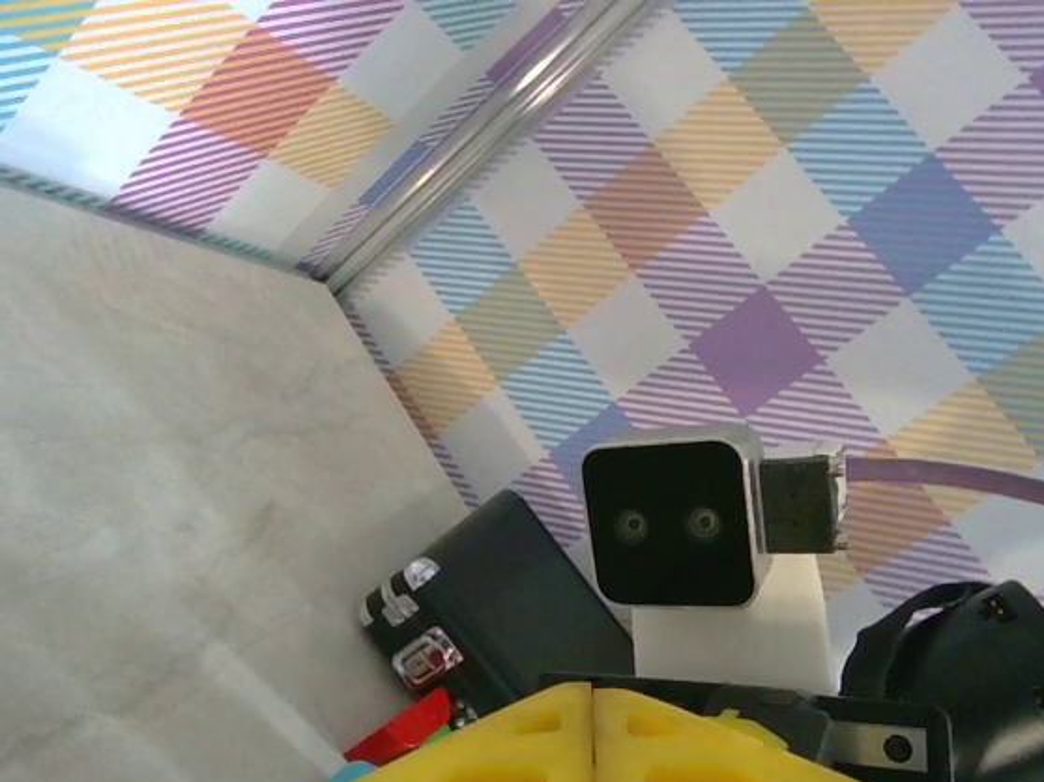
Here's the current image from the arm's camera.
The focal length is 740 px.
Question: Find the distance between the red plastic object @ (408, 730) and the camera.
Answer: 39.9 centimeters.

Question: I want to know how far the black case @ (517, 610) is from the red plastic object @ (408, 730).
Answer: 12.2 centimeters.

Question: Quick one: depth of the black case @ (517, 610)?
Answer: 50.3 centimeters.

